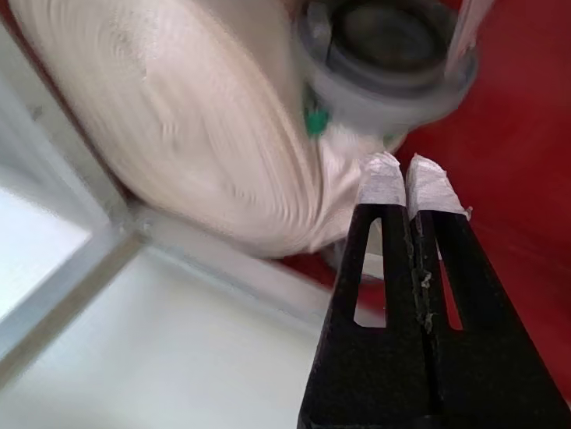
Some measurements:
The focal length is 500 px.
Q1. dist pixel <397, 28> to the grey coupling at <382, 58>? Roughly is fine.
A1. Just about 3 centimetres.

Q2. Estimate the distance that separates pixel <318, 161> and pixel <202, 378>. Roughly is fine.
A2. They're about 23 centimetres apart.

Q3. Would you say the grey coupling at <382, 58> or pixel <291, 298> is farther from the camera?
A3. Pixel <291, 298>, by depth.

Q4. Depth-wise, which is further back, pixel <28, 207> or pixel <318, 161>?
A4. Pixel <28, 207>.

Q5. Say how far pixel <26, 214> is from pixel <291, 298>. Roughly is fine.
A5. Roughly 34 centimetres in a straight line.

